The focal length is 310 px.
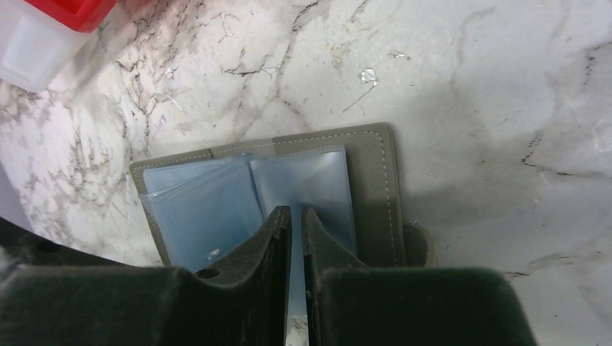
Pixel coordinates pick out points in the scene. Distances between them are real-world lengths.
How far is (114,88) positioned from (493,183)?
253mm

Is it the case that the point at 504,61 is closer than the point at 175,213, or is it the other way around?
the point at 504,61

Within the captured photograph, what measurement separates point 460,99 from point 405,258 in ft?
0.220

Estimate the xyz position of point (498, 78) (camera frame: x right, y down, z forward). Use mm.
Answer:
(58, -29, 94)

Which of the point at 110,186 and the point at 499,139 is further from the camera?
the point at 110,186

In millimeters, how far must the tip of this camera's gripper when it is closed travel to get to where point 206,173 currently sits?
59

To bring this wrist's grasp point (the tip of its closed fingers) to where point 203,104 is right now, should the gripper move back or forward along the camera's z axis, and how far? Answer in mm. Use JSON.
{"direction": "forward", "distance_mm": 29}

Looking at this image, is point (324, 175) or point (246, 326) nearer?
point (246, 326)

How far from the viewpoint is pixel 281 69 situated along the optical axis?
0.139m

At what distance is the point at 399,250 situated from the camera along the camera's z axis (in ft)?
0.429

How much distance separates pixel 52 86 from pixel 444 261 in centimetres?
37.3

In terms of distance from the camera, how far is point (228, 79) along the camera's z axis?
161 millimetres

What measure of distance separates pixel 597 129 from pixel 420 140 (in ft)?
0.157

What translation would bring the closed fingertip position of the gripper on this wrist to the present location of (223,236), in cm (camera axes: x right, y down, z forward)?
(-4.2, 1.6, 2.7)

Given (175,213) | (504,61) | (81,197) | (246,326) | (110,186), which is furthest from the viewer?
(81,197)

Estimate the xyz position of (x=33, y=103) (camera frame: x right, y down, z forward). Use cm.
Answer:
(-31.1, -8.1, 35.0)

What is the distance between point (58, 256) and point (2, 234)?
0.077ft

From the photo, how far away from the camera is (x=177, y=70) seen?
183mm

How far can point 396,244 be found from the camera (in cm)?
13.1

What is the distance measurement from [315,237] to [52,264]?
0.123 m

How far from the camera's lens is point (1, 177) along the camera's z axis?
0.564 metres

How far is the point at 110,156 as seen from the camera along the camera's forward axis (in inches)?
10.76

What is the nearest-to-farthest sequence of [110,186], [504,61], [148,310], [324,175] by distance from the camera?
[148,310] → [504,61] → [324,175] → [110,186]

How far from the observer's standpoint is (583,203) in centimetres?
9.1

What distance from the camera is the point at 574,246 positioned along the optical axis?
9.5cm

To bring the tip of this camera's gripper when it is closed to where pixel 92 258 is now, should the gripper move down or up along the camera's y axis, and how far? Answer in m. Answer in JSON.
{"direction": "down", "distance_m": 0.021}

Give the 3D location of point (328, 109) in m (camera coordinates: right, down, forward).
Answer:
(0.008, -0.028, 0.132)
